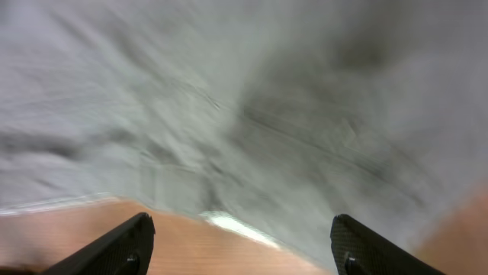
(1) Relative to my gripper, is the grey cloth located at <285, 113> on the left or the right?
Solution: right
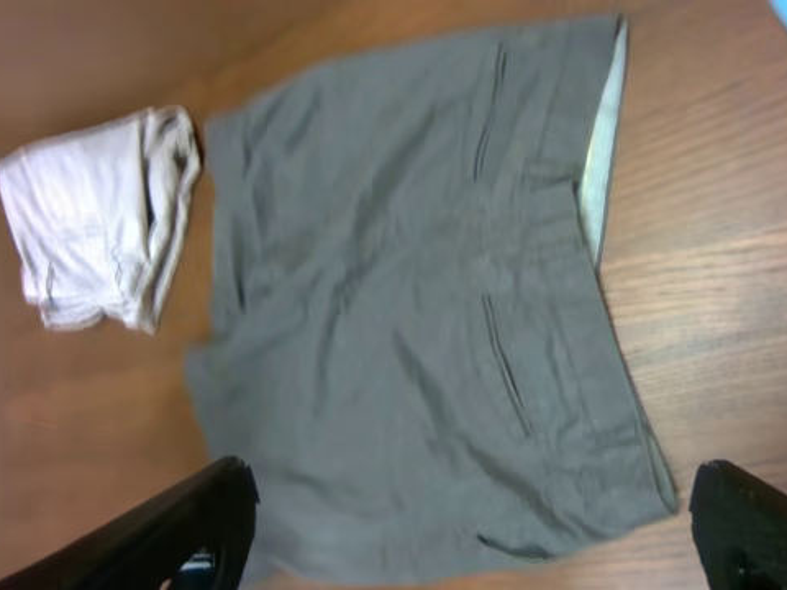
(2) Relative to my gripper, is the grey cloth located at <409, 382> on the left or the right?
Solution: left
